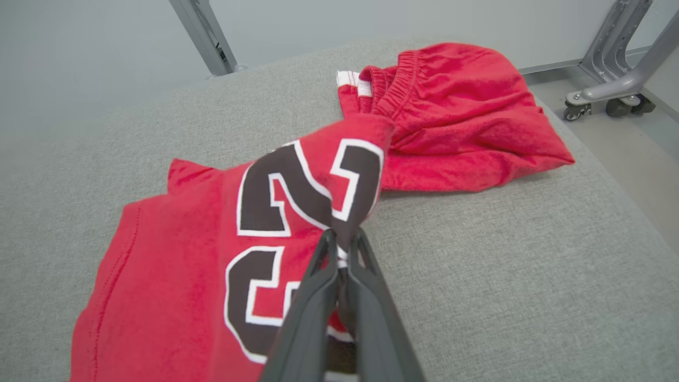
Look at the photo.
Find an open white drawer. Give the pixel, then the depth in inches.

This image doesn't seem to have an open white drawer in it.

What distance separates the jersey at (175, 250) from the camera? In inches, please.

~6.3 in

